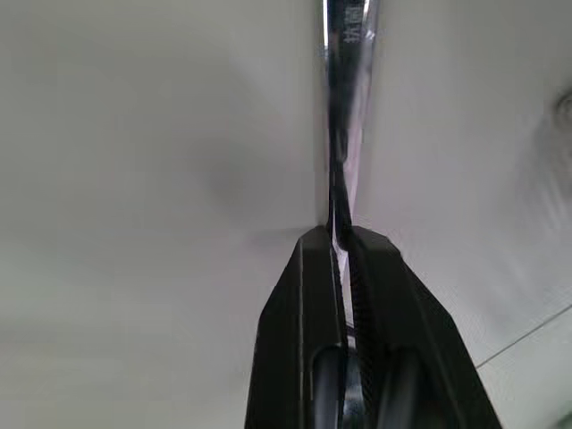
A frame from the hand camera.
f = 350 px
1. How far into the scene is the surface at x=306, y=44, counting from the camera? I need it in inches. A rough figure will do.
3
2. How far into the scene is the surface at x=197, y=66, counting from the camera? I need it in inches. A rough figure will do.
3
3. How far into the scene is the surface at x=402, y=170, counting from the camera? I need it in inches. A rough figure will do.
4
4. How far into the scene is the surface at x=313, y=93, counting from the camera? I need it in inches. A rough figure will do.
3
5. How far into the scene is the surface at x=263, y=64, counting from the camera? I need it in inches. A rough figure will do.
3
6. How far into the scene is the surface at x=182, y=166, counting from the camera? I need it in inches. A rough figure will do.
3
